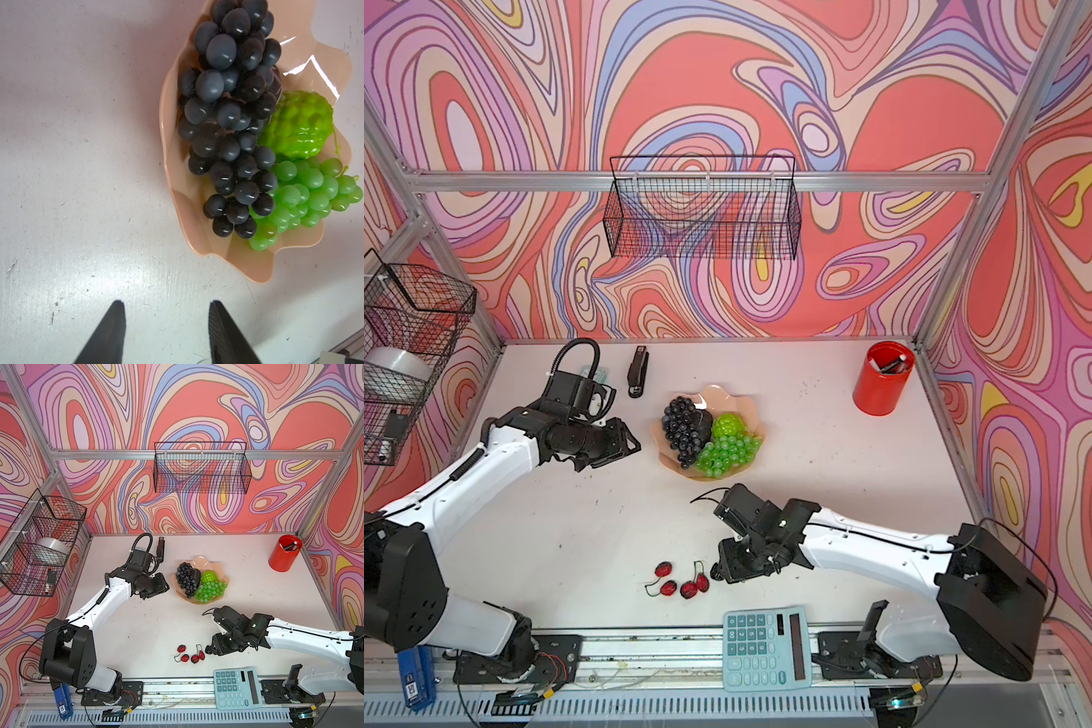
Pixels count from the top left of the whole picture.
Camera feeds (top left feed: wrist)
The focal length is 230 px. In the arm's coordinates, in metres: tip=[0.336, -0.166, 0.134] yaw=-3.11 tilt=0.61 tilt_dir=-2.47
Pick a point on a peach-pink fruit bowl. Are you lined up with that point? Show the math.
Peach-pink fruit bowl: pixel (255, 271)
Where the gripper would land if it went straight down: (94, 233)
Gap right in the picture ≈ 0.134 m
Gap up in the picture ≈ -0.039 m
Picture right, in the arm's axes = (cos(yaw), sin(yaw)) = (cos(-3.11), sin(-3.11)) = (-1.000, -0.032)
Picture up, in the arm's axes = (-sin(yaw), cos(yaw)) = (0.032, -1.000)
Move = gap right · picture right + gap up · picture up = 0.134 · (-1.000, -0.032) + (-0.039) · (0.032, -1.000) = (-0.135, 0.035) m
New position = tip + move = (0.336, -0.166) + (-0.135, 0.035) = (0.201, -0.131) m
Distance to move = √((-0.135)² + 0.035²) = 0.139 m
Lined up (within 0.02 m)? 0.139 ≥ 0.02, so no
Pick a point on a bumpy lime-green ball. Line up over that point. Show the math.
Bumpy lime-green ball: pixel (296, 124)
Where the gripper would land if it went straight down: (94, 233)
Gap right in the picture ≈ 0.168 m
Gap up in the picture ≈ 0.090 m
Picture right, in the arm's axes = (cos(yaw), sin(yaw)) = (cos(-3.11), sin(-3.11)) = (-1.000, -0.032)
Picture up, in the arm's axes = (-sin(yaw), cos(yaw)) = (0.032, -1.000)
Move = gap right · picture right + gap up · picture up = 0.168 · (-1.000, -0.032) + 0.090 · (0.032, -1.000) = (-0.165, -0.095) m
New position = tip + move = (0.336, -0.166) + (-0.165, -0.095) = (0.171, -0.261) m
Distance to move = √((-0.165)² + (-0.095)²) = 0.190 m
Lined up to begin with (within 0.02 m)? 0.190 ≥ 0.02, so no
